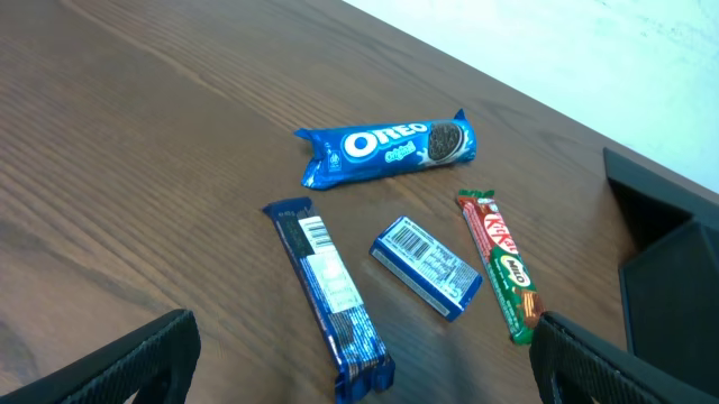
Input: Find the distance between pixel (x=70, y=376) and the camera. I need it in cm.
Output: Approx. 6.0 cm.
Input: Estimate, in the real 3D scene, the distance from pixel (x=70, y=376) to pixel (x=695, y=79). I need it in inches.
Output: Approx. 27.1 in.
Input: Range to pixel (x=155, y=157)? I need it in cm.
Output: Approx. 27.7 cm.
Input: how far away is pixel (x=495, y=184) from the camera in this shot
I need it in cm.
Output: Approx. 38.3 cm.
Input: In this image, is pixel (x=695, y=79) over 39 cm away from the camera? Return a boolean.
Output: True
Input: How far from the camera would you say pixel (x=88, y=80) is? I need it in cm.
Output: Approx. 30.9 cm.
